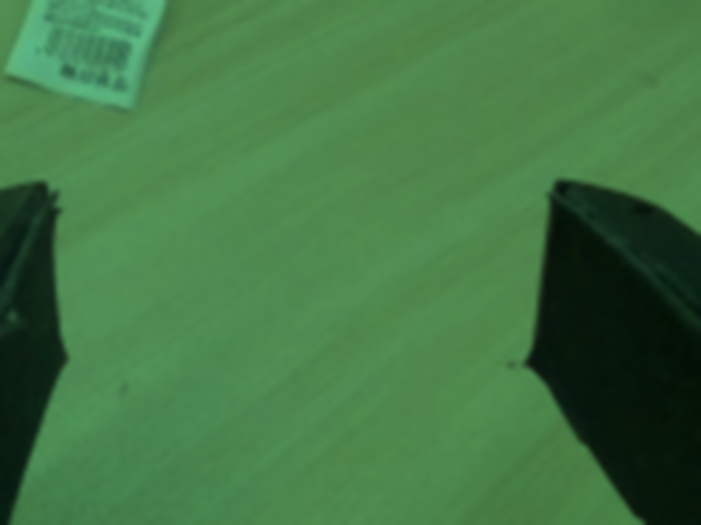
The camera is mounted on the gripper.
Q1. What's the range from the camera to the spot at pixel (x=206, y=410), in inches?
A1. around 6.2 inches

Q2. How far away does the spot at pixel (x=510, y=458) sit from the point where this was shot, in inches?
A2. around 6.9 inches

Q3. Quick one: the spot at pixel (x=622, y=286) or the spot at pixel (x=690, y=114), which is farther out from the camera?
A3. the spot at pixel (x=690, y=114)

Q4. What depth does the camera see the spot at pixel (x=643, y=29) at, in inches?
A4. around 10.6 inches

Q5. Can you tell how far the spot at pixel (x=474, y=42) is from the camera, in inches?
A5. around 9.4 inches

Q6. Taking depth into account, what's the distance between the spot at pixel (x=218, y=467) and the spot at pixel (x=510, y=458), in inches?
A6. around 2.3 inches

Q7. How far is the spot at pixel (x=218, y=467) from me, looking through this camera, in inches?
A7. around 6.0 inches

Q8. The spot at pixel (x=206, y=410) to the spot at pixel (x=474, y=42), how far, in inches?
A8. around 5.2 inches

